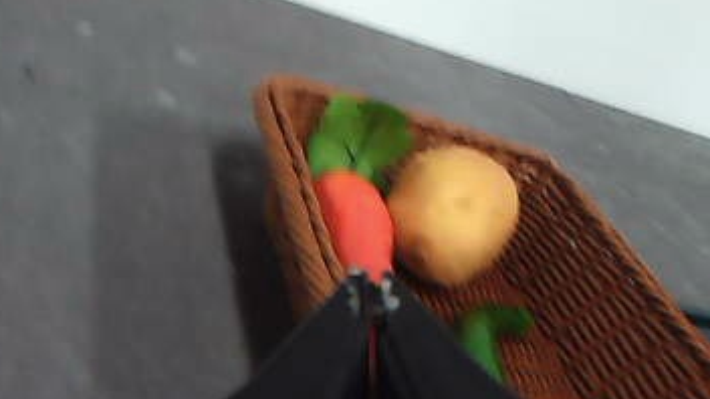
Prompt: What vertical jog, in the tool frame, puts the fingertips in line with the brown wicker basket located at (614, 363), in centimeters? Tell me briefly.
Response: Just 18.1 cm down.

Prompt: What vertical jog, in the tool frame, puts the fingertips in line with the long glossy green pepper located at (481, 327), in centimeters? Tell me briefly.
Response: Just 15.4 cm down.

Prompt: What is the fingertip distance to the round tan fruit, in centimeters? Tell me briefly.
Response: 28.9 cm away.

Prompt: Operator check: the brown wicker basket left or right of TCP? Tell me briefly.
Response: right

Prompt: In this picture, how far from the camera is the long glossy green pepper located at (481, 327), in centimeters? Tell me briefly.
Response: The depth is 40.0 cm.

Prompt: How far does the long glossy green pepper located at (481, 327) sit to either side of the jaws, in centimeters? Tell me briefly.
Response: It's 4.7 cm to the right.

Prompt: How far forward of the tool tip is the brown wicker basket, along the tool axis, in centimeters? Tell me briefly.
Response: I'd say 24.0 cm.

